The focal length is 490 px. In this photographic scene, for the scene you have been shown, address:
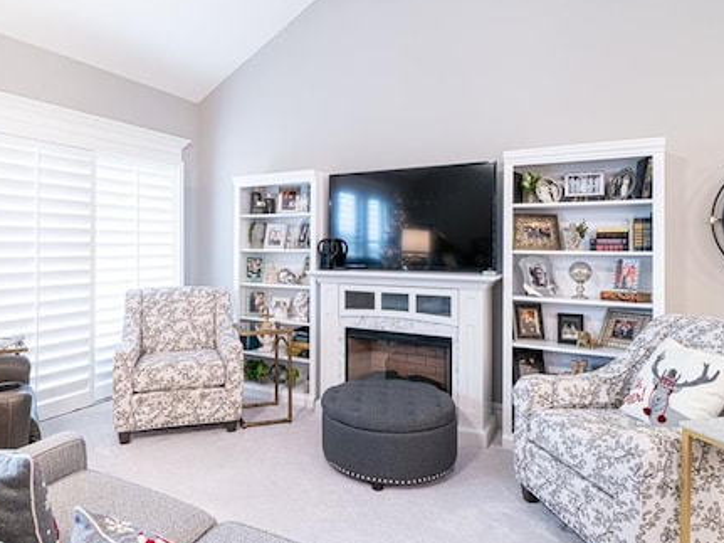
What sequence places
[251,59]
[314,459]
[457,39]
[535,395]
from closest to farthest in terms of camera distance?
[535,395]
[314,459]
[457,39]
[251,59]

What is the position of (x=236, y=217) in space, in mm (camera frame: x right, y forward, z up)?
(-1100, 4143, 471)

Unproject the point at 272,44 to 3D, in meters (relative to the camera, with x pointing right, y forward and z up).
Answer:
(-0.80, 4.20, 2.03)

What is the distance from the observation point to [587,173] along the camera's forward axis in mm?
3215

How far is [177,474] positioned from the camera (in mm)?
2706

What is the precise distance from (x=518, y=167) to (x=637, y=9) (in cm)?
119

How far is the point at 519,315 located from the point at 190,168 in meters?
3.24

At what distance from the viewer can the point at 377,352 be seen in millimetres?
3772

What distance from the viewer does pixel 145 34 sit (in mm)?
3541

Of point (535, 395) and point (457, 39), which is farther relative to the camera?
point (457, 39)

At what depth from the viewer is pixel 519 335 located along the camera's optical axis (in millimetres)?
3363

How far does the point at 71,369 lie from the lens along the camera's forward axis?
358 centimetres

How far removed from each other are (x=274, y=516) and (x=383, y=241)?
199 centimetres

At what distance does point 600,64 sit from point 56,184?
12.5 feet

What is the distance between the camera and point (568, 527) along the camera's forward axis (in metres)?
2.28

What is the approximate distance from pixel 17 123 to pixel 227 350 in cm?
210

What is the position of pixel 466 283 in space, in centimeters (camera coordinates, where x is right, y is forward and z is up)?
(67, 327, -7)

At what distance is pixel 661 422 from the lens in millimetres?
2212

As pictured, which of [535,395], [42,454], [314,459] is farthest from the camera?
[314,459]

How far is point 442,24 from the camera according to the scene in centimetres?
360

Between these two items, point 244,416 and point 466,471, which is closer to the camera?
point 466,471

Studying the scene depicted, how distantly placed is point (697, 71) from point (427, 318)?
2.22m

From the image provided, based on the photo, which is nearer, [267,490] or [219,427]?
[267,490]
